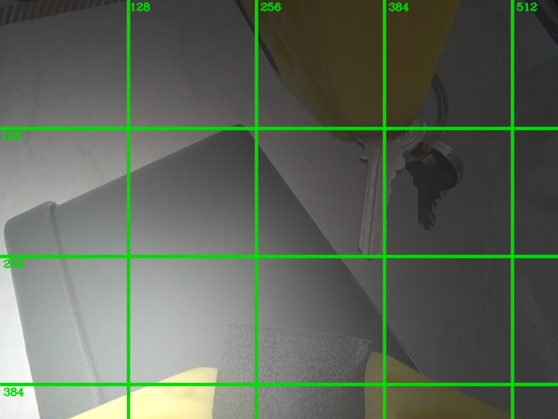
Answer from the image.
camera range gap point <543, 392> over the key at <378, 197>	16.4 centimetres
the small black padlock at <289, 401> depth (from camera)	7.5 centimetres
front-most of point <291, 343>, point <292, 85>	point <291, 343>
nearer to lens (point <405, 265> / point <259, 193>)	point <259, 193>
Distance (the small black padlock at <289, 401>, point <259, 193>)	7.0 centimetres
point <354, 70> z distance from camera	8.0 centimetres
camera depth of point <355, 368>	7.7 centimetres
